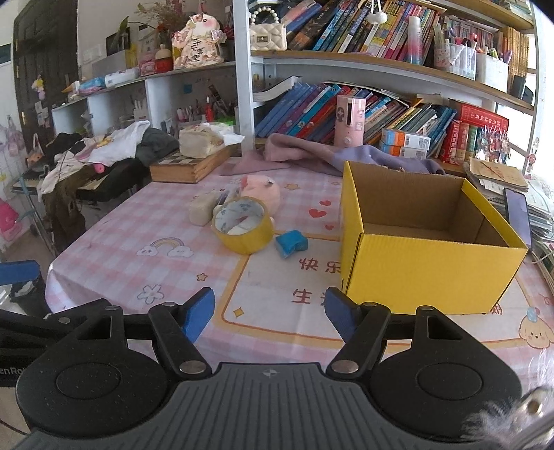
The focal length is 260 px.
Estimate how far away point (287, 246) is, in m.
0.384
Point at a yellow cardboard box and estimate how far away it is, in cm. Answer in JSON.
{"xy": [432, 270], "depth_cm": 23.8}
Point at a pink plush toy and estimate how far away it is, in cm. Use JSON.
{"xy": [262, 189], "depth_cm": 44.5}
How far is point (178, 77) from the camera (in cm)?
93.6
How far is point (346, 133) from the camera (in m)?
0.663
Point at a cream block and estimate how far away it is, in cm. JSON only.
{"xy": [202, 208], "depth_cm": 45.3}
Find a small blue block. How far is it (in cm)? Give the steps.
Position in the image: (291, 243)
Edges: (277, 248), (305, 237)
Apparent size = √((305 − 277)² + (248 − 237)²) = 30 px
Actual size ≈ 4.7 cm
Distance = focal length × actual size / apparent size = 260 × 4.7 / 30 = 40.7 cm
